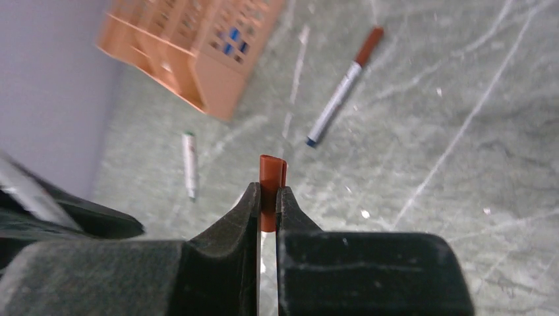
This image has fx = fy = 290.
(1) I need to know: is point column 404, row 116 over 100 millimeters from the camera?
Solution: yes
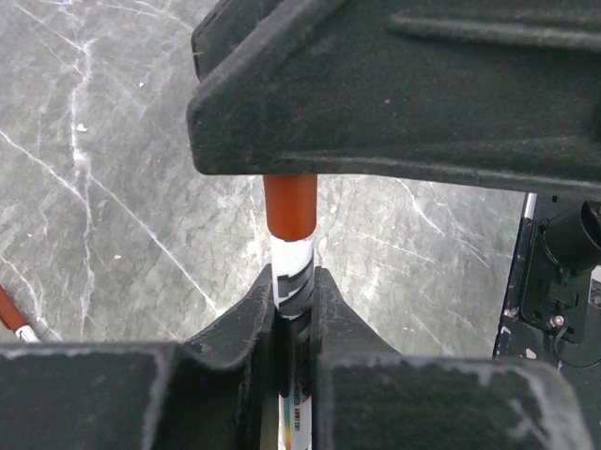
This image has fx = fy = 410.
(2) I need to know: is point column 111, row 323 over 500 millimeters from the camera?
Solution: no
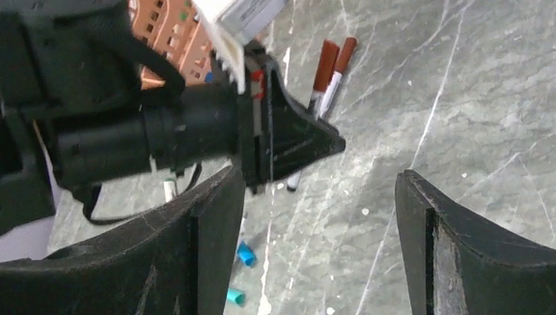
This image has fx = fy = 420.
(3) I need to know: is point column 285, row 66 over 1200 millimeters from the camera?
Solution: no
